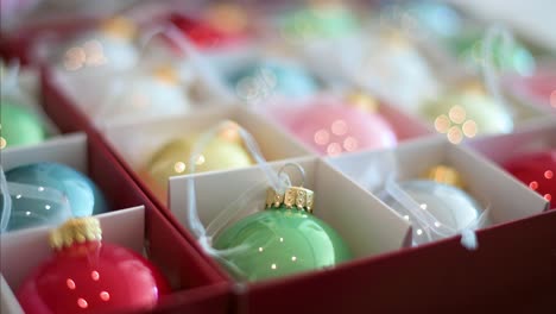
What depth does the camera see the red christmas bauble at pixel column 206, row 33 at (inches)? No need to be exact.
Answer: 34 inches
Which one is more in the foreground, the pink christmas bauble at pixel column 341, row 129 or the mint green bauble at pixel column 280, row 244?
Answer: the mint green bauble
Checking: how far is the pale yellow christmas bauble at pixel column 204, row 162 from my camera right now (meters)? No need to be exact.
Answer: 0.63 meters
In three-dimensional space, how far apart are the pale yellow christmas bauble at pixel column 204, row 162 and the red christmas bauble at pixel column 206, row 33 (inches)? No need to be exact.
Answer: 10 inches
